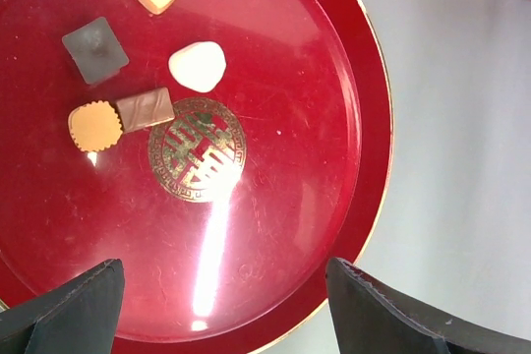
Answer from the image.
(1) If a crop mistakenly cut the dark square out of the photo, which half was kept, left or right?
Solution: right
(2) If this photo were flipped upside down, would the dark square appear below the tan ridged round?
Solution: yes
(3) Do you agree or disagree: the gripper isn't to the right of the dark square in the wrist camera image.
Solution: disagree
(4) Which side of the frame should the arm head for if it wants to touch the brown bar: left or right?
Solution: left
(5) If the box drawn around the tan ridged round is expanded until it covers the gold emblem too, which vertical edge of the box stays where it was, the left or right one?
Solution: left
(6) A caption banner slides in from one edge of the photo. From which edge, bottom or top, must it come to cover the dark square before the gold emblem?
Solution: top
